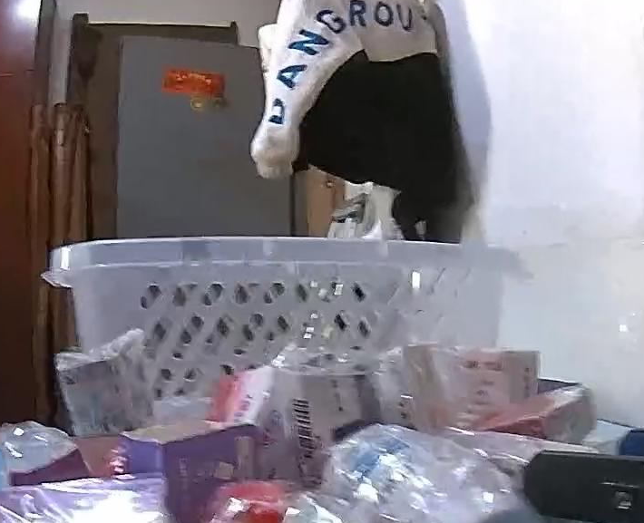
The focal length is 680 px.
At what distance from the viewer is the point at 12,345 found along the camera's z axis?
2282 millimetres

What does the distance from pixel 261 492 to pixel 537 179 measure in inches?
46.60

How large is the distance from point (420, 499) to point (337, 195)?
254.7cm

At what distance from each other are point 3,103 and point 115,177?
0.603m

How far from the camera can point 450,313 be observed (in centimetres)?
39.9

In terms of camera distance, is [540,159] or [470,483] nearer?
[470,483]

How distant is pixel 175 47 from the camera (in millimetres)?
2877

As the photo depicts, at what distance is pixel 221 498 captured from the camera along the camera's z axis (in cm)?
21.2

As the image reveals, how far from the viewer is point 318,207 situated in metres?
2.936

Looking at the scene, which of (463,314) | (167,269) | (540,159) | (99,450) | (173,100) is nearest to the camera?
(99,450)

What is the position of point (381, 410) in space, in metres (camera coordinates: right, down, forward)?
(0.022, 0.055, 0.247)

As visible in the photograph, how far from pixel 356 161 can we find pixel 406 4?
511mm

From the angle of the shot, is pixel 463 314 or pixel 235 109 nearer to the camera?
pixel 463 314

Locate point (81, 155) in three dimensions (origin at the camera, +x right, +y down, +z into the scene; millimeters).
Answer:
(-1027, -499, 2804)

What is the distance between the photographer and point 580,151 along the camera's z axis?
3.773 feet

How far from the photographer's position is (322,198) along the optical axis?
9.409ft

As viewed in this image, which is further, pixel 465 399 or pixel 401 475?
pixel 465 399

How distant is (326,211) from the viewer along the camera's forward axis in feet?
9.260

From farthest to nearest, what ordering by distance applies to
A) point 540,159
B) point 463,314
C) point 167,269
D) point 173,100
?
1. point 173,100
2. point 540,159
3. point 463,314
4. point 167,269

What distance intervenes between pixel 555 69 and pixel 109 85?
2180 mm

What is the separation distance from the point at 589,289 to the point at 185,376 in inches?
36.84

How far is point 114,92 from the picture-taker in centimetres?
281.1

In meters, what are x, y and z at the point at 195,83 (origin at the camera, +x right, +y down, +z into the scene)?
(-0.540, -0.803, 2.889)
